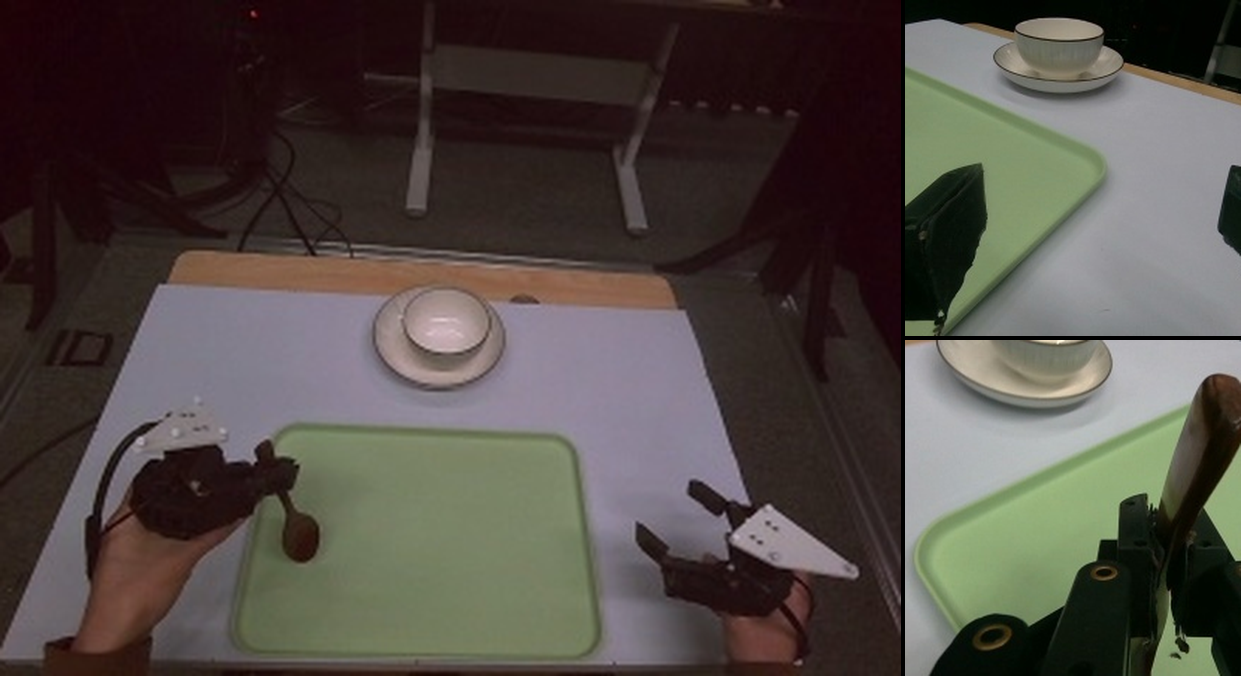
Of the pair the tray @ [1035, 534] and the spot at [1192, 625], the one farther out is the tray @ [1035, 534].
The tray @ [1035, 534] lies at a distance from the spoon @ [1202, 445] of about 0.21 m.
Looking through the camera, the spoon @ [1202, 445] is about 0.06 m away.
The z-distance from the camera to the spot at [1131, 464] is 0.32 m.
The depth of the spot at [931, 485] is 0.29 m.
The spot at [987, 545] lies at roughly 0.25 m from the camera.
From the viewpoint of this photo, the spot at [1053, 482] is 0.29 m away.
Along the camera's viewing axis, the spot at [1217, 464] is 0.06 m out.
